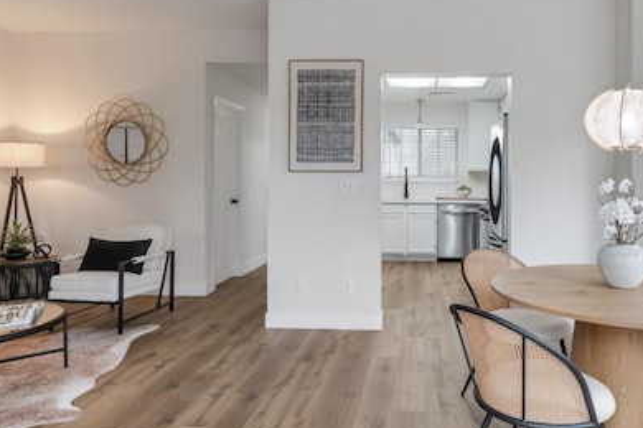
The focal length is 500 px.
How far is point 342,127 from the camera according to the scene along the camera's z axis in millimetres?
3876

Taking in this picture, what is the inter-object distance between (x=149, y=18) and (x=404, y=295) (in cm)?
357

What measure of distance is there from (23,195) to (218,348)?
105 inches

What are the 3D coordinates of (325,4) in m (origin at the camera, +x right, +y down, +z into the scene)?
(0.04, -1.65, 3.81)

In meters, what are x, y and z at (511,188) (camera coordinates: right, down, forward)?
(1.46, -0.19, 3.64)

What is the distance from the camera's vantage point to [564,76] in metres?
3.49

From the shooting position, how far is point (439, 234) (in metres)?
6.74

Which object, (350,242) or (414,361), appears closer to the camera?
(414,361)

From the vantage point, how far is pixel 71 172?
5330 millimetres

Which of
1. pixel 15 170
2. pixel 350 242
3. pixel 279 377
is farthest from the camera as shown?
pixel 15 170

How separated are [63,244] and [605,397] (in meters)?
5.16

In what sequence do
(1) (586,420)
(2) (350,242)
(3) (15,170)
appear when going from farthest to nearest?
(3) (15,170), (2) (350,242), (1) (586,420)

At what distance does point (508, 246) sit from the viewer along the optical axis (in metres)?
3.67

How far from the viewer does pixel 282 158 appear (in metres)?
3.97

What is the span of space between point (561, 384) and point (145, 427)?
1955 millimetres

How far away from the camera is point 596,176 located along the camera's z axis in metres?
3.50

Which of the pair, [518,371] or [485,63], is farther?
[485,63]

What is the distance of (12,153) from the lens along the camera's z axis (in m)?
4.75

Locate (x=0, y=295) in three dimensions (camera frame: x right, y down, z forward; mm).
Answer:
(-2602, 647, 4594)

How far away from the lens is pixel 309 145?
154 inches

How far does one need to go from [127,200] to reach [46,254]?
0.82 meters

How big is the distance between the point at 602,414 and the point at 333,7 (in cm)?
329

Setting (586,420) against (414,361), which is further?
(414,361)
